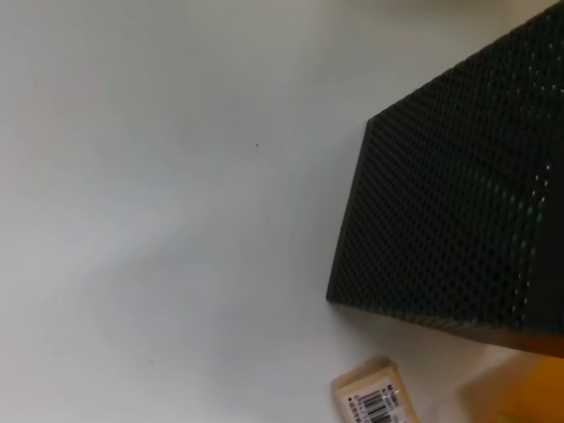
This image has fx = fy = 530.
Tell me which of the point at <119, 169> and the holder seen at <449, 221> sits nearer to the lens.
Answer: The holder seen at <449, 221>.
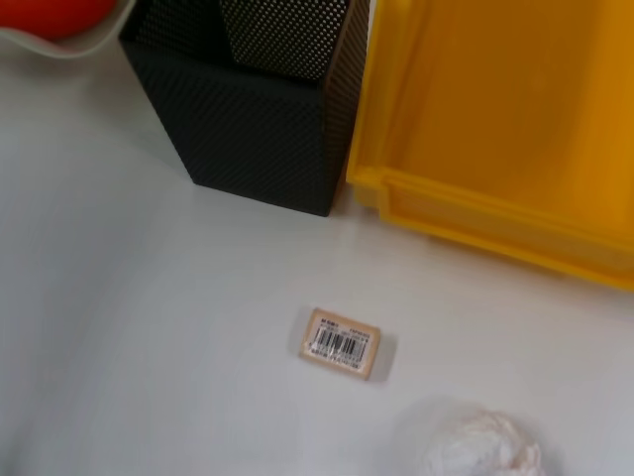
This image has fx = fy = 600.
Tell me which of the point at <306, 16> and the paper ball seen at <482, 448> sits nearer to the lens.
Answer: The paper ball seen at <482, 448>.
